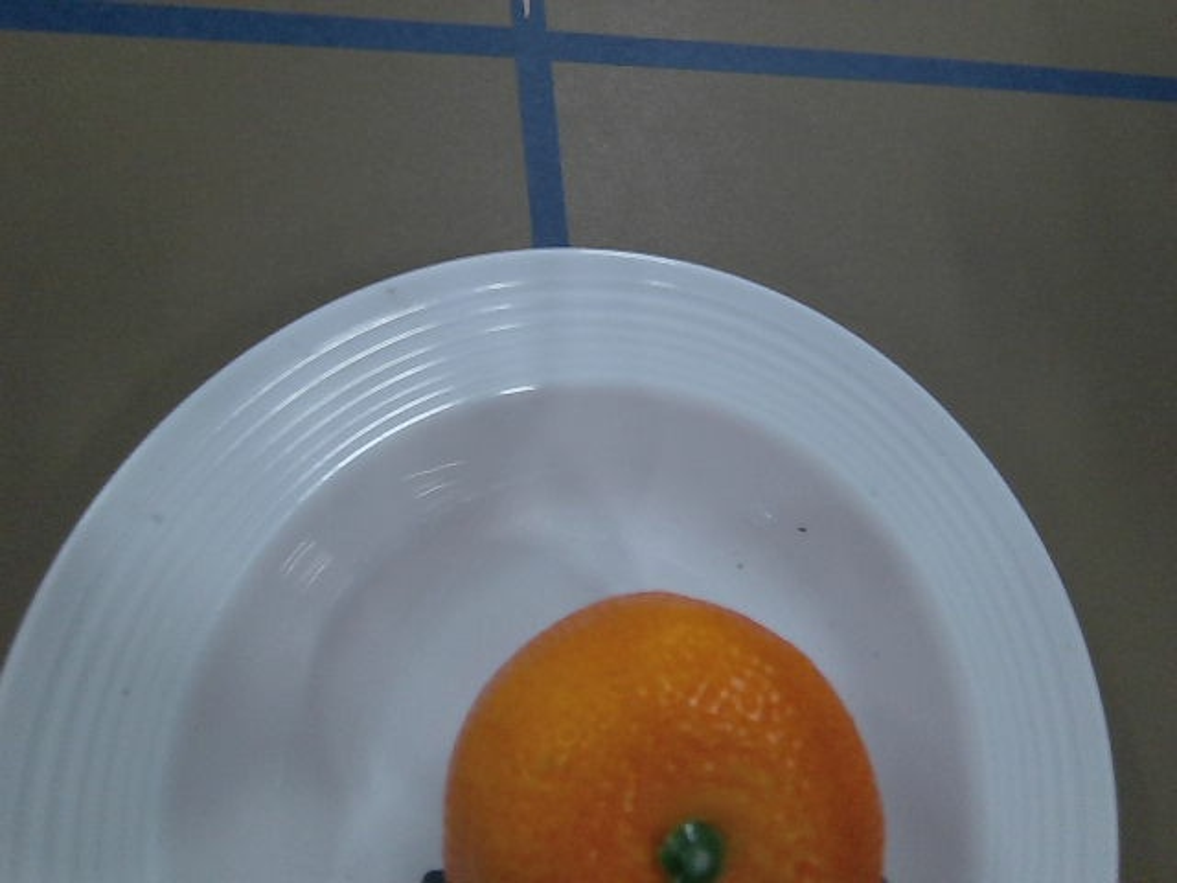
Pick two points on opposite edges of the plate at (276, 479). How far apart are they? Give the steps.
Actual size ≈ 20.5 cm
Edge pixels: (52, 565), (1052, 565)
Apparent size = 1052 - 52 = 1000 px
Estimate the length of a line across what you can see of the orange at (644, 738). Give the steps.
Actual size ≈ 7.1 cm
Edge pixels: (460, 738), (859, 738)
Apparent size = 859 - 460 = 399 px
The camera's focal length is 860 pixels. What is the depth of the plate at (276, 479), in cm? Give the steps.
Depth = focal length · actual size / apparent size = 860 · 20.5 / 1000 = 17.6 cm
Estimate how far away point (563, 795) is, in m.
0.133
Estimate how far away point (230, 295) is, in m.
0.205
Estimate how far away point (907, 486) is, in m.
0.196
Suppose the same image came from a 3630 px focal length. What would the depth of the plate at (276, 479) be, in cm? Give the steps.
Depth = focal length · actual size / apparent size = 3630 · 20.5 / 1000 = 74.4 cm
